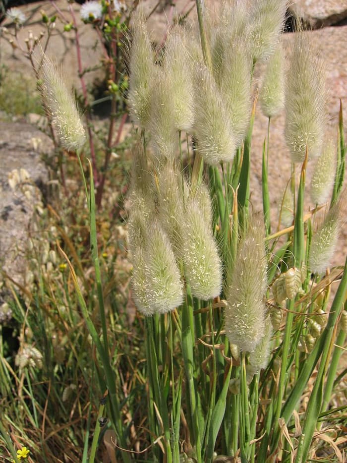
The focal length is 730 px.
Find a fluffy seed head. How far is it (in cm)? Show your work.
Location: (247, 292)
Edge pixels: (242, 350), (253, 223)
Span in pixels = √((253 − 242)² + (350 − 223)²) = 127 px
Actual span ≈ 4.8 cm
Distance = focal length × actual span / span in pixels = 730 × 4.8 / 127 = 27.6 cm
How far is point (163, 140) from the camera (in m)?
0.302
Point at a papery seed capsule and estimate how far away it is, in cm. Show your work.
Location: (292, 282)
Edge pixels: (291, 298), (294, 266)
Span in pixels = √((294 − 291)² + (298 − 266)²) = 32 px
Actual span ≈ 1.3 cm
Distance = focal length × actual span / span in pixels = 730 × 1.3 / 32 = 29.7 cm
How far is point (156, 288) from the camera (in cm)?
28.4
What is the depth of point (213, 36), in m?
0.324
